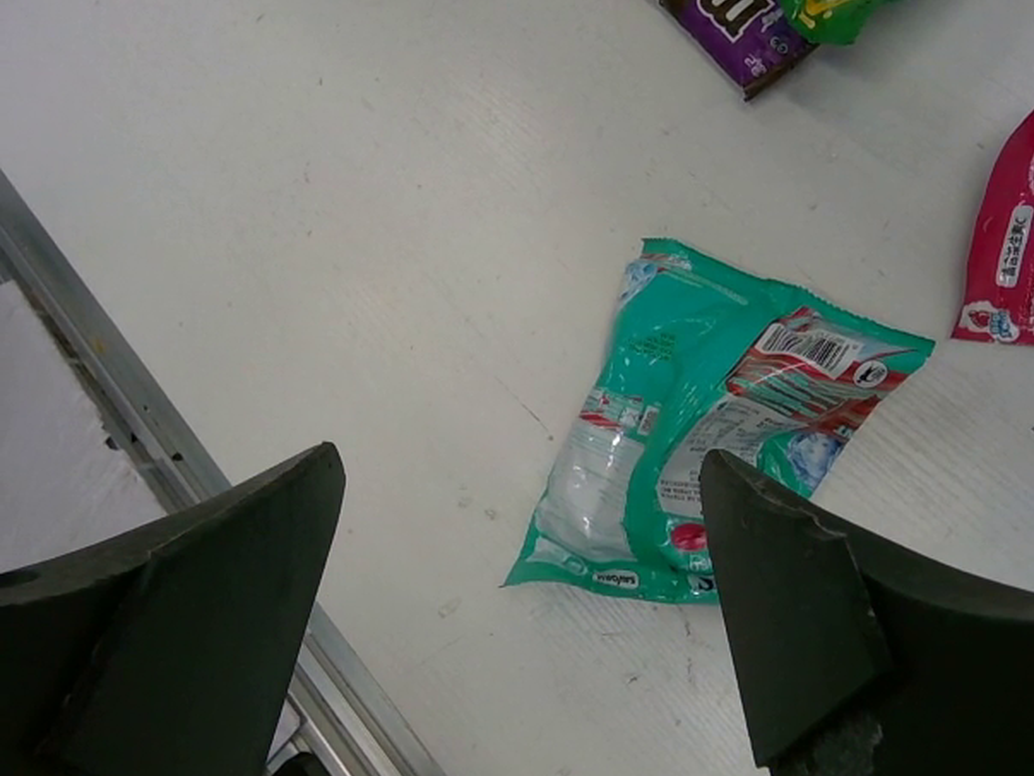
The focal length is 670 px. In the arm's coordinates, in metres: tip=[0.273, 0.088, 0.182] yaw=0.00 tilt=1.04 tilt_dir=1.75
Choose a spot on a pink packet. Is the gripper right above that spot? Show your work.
Pink packet: pixel (1033, 264)
Going straight down, the gripper lands at: (626, 471)
Gap right in the picture: about 0.158 m
Gap up in the picture: about 0.081 m
Picture right, in the arm's axes = (cos(yaw), sin(yaw)) = (cos(0.00), sin(0.00)) = (1.000, 0.000)
Picture up, in the arm's axes = (-sin(yaw), cos(yaw)) = (0.000, 1.000)
Move = gap right * picture right + gap up * picture up = 0.158 * (1.000, 0.000) + 0.081 * (0.000, 1.000) = (0.158, 0.081) m
Target = tip + move = (0.273, 0.088) + (0.158, 0.081) = (0.431, 0.169) m
Distance to move = sqrt(0.158^2 + 0.081^2) = 0.178 m
Lined up (within 0.02 m)? 0.178 >= 0.02, so no
